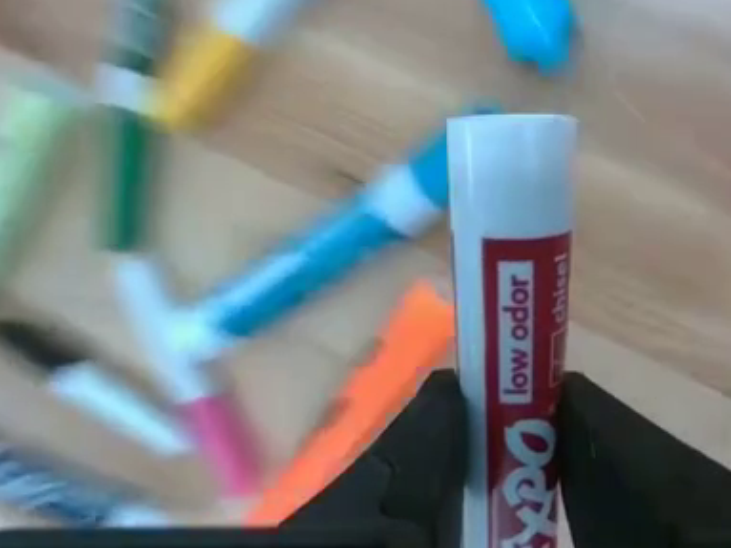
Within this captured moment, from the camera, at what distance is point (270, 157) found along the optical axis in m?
0.191

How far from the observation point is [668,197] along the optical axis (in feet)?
0.482

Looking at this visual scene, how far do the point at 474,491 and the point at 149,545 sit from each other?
6.7cm

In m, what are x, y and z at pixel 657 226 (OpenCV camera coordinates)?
(0.075, -0.012, 0.150)

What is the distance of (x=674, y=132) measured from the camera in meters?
0.143

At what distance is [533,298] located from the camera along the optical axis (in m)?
0.085

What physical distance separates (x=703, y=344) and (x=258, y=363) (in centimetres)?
13.8

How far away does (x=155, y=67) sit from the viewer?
0.640 feet

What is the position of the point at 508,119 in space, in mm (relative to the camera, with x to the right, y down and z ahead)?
(19, -21, 81)

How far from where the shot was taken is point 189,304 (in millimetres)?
217

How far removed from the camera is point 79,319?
24.0 cm

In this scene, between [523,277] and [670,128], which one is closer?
[523,277]

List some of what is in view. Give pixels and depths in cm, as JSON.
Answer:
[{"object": "white marker", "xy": [510, 359], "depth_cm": 8.8}]

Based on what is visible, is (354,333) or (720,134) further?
(354,333)

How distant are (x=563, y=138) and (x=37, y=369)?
224 millimetres

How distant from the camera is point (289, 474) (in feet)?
0.666

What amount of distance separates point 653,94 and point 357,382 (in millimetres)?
111

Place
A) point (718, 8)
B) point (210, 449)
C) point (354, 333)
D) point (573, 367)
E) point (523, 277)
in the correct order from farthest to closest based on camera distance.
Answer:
point (210, 449), point (354, 333), point (573, 367), point (718, 8), point (523, 277)
